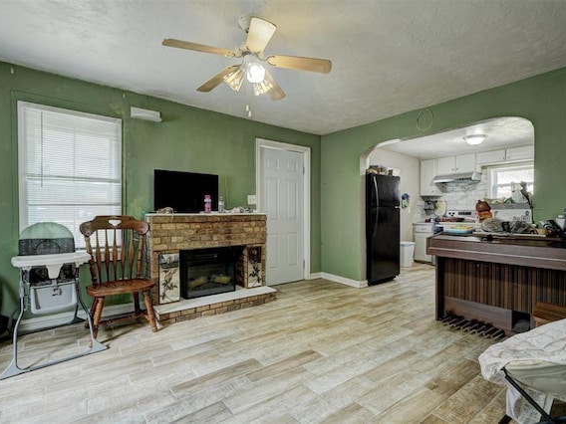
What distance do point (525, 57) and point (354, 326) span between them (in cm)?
291

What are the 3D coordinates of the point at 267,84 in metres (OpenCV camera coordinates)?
(-0.12, -1.04, 2.38)

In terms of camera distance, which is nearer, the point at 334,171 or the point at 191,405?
the point at 191,405

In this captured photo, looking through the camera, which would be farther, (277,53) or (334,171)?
(334,171)

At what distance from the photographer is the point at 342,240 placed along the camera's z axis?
4875 mm

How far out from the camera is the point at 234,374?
7.07ft

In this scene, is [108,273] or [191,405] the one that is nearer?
[191,405]

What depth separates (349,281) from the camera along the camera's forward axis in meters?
4.70

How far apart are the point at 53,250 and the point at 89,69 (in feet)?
5.84

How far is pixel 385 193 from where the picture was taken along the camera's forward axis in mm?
4804

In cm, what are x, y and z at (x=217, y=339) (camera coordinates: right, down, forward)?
(-60, 118, 274)

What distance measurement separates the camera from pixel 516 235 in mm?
2730

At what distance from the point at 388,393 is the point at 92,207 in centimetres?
332

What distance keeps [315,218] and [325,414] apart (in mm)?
3671

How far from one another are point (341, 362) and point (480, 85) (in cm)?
308

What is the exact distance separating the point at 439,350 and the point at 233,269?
2522 mm

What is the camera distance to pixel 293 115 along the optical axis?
4.17 meters

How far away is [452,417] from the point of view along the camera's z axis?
1652 millimetres

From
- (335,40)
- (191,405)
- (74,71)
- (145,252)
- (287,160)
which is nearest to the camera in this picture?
(191,405)

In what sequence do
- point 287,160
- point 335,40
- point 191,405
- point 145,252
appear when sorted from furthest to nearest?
point 287,160 → point 145,252 → point 335,40 → point 191,405

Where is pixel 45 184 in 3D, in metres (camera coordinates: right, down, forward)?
(-2.36, -0.27, 3.04)

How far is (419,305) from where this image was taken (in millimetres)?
3640

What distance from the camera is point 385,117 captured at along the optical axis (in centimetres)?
415
